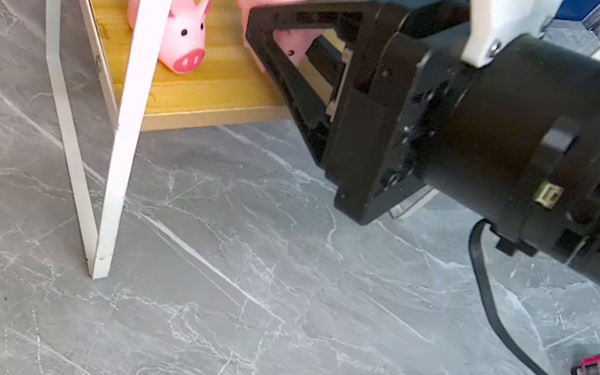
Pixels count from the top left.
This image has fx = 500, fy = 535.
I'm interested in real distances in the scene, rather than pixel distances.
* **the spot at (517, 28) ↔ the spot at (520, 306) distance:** 37 centimetres.
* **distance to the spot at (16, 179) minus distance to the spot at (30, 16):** -8 centimetres.
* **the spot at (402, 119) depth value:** 17 centimetres.
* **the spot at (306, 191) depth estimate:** 46 centimetres.
